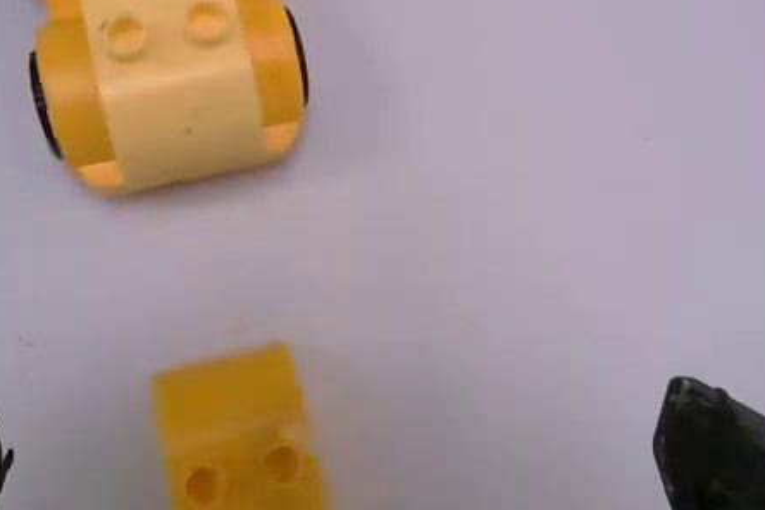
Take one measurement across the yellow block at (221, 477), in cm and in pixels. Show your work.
True size ≈ 3.0 cm
Opposite edges: (169, 488), (318, 459)
Size in the image = sqrt((318 - 169)^2 + (488 - 459)^2) = 152 px
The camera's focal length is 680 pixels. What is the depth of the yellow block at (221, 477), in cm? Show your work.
Depth = focal length * true size / size in the image = 680 * 3.0 / 152 = 13.4 cm
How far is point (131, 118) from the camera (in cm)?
13.9
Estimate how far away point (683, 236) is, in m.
0.19
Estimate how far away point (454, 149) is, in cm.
18.6
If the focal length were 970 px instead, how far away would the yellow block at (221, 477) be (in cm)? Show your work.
Depth = focal length * true size / size in the image = 970 * 3.0 / 152 = 19.1 cm
